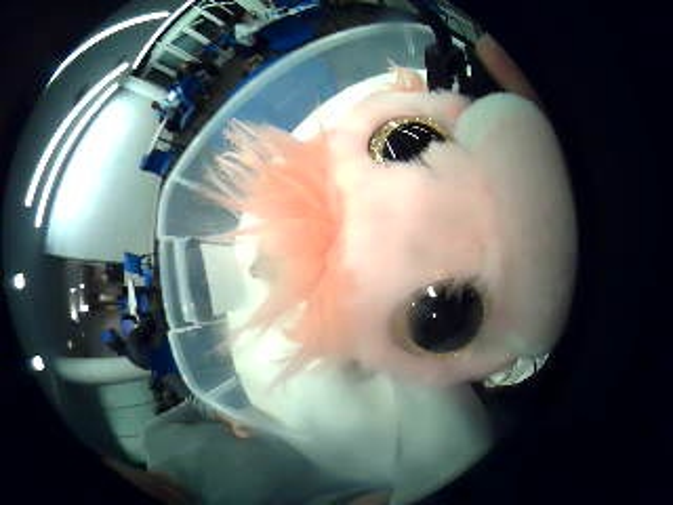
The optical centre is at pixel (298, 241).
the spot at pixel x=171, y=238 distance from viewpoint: 194 millimetres
